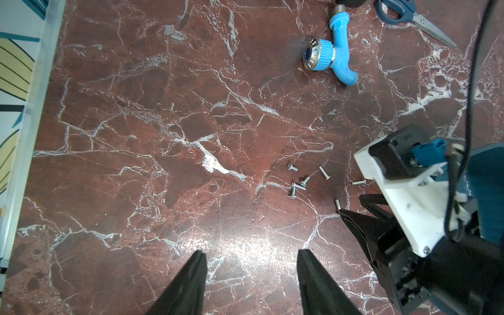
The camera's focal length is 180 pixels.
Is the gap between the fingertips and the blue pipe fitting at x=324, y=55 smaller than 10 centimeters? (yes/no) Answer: No
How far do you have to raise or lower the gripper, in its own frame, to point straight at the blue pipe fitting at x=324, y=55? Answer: 9.6 centimeters up
